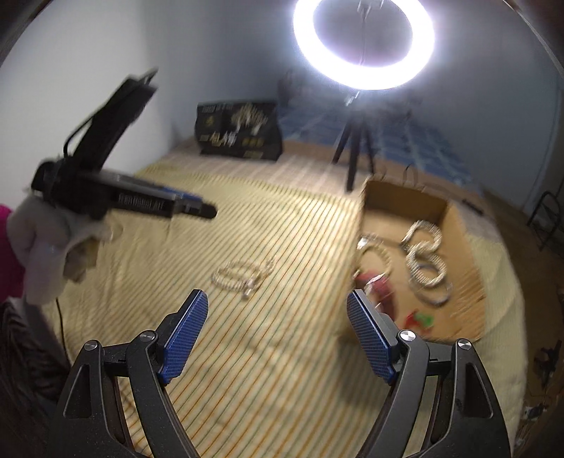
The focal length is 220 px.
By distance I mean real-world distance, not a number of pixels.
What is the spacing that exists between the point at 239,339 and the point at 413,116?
3.998 ft

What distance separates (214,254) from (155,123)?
496mm

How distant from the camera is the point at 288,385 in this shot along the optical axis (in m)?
0.178

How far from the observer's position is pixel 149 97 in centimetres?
11.5

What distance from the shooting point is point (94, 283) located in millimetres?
256

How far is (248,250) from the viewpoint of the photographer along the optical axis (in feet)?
1.012

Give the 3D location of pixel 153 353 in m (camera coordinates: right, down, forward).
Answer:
(-0.047, 0.046, 0.063)

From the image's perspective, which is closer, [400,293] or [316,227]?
[400,293]

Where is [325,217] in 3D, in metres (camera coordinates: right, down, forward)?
(0.079, -0.027, 0.352)

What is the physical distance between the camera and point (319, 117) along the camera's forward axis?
2.939 feet

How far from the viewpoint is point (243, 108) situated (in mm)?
462

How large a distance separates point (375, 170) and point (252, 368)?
0.480 metres

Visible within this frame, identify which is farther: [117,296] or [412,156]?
[412,156]

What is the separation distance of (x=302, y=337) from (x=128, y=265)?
282 millimetres

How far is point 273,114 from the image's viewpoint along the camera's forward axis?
45.0 centimetres

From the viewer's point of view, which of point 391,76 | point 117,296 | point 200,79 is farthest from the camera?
point 200,79

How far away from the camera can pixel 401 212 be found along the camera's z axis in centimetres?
34.3

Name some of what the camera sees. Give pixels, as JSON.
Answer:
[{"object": "ring light", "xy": [365, 41]}]
